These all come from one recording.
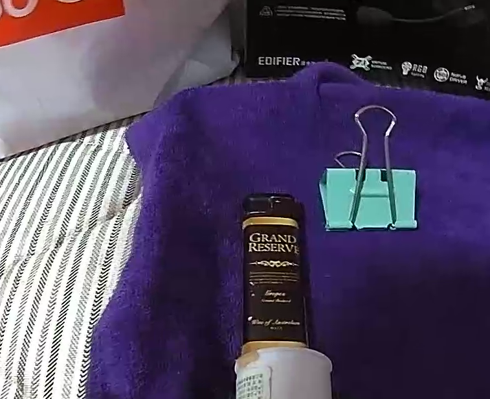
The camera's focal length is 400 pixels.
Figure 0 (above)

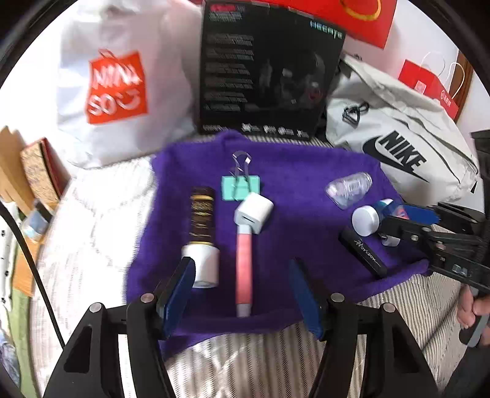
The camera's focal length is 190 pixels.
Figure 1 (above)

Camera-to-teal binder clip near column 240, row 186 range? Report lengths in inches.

8.1

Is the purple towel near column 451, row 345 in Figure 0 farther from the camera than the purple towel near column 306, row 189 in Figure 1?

No

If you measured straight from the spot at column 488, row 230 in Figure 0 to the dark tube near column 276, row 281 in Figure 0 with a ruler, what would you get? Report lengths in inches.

4.4

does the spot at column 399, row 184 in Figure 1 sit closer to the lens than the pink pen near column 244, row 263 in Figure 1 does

No

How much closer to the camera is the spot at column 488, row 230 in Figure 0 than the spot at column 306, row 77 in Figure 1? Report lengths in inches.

2.1

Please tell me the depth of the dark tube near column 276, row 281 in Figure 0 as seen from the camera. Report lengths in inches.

5.5

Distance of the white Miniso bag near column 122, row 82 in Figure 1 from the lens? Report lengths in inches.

5.2

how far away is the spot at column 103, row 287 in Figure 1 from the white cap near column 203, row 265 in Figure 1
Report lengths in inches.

4.5

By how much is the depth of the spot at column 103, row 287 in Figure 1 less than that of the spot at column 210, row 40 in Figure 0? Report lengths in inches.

4.3

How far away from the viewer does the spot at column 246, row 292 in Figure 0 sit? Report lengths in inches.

5.5

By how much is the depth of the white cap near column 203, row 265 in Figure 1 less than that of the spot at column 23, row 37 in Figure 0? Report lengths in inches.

1.1

